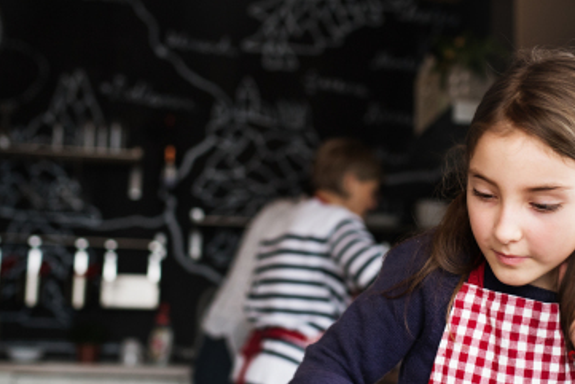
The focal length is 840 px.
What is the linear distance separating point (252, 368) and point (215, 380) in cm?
93

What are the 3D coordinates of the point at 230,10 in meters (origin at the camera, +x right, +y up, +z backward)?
(-0.27, 0.85, -3.99)

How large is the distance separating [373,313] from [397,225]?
2.88m

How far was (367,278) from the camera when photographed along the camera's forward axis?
1707mm

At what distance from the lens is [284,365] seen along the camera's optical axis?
1.86 meters

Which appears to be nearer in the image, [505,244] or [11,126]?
[505,244]

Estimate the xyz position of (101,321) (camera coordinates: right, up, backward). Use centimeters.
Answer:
(-79, -55, -366)

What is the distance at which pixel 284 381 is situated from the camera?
186cm

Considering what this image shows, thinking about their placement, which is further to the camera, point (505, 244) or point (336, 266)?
point (336, 266)

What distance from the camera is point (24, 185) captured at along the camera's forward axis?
3703 millimetres

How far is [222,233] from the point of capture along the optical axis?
378 cm

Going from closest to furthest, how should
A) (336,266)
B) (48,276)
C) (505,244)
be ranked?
(505,244)
(336,266)
(48,276)

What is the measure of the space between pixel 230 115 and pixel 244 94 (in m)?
0.12

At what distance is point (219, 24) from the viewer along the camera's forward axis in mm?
3966

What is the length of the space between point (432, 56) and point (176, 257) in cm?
143

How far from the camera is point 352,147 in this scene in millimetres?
2059

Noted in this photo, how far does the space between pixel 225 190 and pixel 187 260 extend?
1.16 ft

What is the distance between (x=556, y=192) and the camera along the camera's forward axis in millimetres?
742

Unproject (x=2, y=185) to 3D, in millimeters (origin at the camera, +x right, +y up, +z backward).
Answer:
(-1212, 26, -3691)

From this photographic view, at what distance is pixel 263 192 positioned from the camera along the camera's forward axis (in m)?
3.82

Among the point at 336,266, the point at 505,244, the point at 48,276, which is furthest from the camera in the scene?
the point at 48,276

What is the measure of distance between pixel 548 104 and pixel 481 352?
268 millimetres
